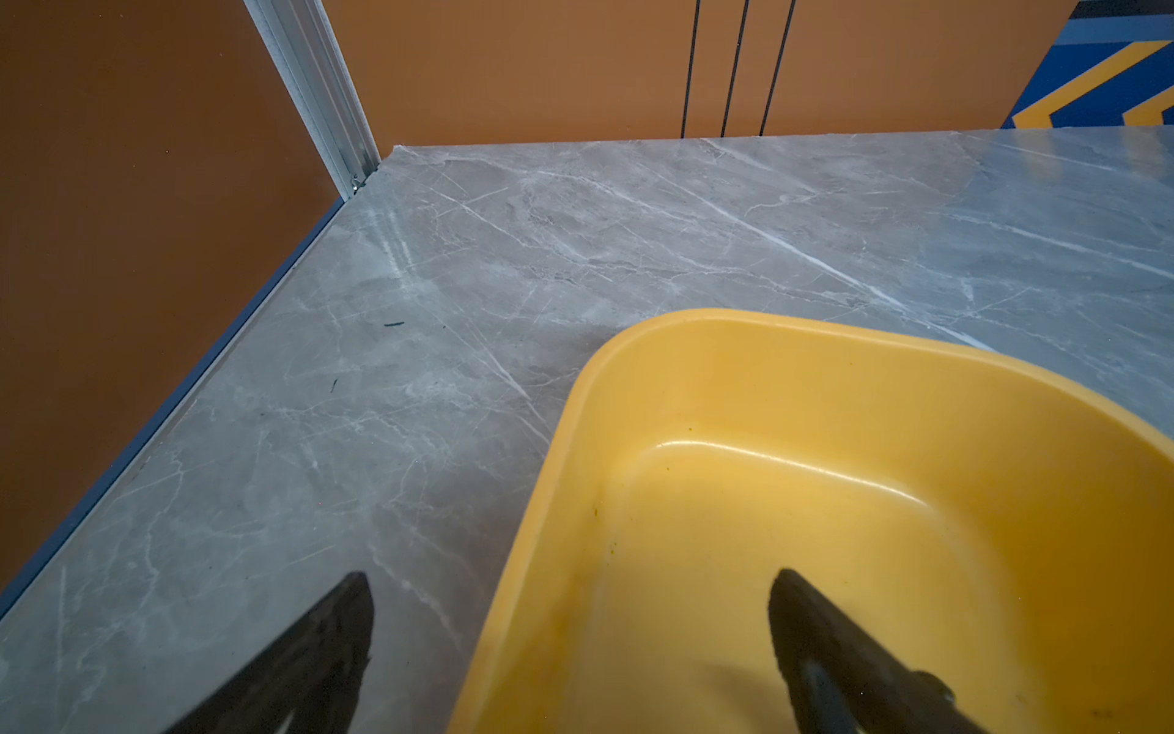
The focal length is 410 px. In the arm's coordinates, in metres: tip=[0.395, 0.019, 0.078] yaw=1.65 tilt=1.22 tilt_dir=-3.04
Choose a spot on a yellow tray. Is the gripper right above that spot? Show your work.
Yellow tray: pixel (919, 470)
Where the gripper would land: (579, 651)
Offset right in the picture ≈ 0.130 m
Offset up in the picture ≈ 0.049 m
Picture right, in the arm's axes = (cos(yaw), sin(yaw)) = (cos(1.65), sin(1.65)) = (-0.079, 0.997)
Picture up, in the arm's axes = (-sin(yaw), cos(yaw)) = (-0.997, -0.079)
Move = offset right × picture right + offset up × picture up = 0.130 × (-0.079, 0.997) + 0.049 × (-0.997, -0.079) = (-0.059, 0.126) m
New position = tip + move = (0.395, 0.019) + (-0.059, 0.126) = (0.336, 0.145) m
Length of the move = √((-0.059)² + 0.126²) = 0.139 m
Lined up (within 0.02 m)? 0.139 ≥ 0.02, so no
